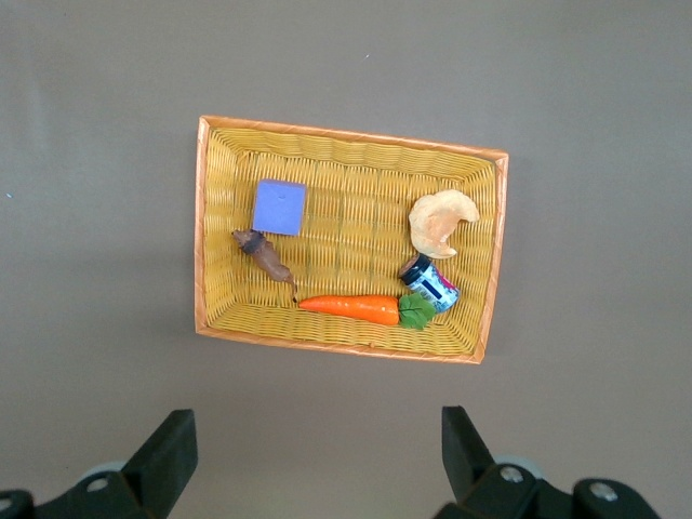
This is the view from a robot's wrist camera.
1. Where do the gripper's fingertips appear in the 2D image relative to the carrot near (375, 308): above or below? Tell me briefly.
In the 2D image, the gripper's fingertips are below the carrot near (375, 308).
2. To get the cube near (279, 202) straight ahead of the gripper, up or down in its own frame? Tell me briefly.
Go up.
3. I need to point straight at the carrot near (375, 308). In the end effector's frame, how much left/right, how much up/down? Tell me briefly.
You'd move 52 millimeters right and 54 millimeters down.
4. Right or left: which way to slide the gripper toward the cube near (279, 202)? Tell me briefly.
From what I can see, left.
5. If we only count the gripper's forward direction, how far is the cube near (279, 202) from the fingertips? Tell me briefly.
Looks like 379 millimeters.
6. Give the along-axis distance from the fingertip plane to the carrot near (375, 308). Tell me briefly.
Something like 414 millimeters.
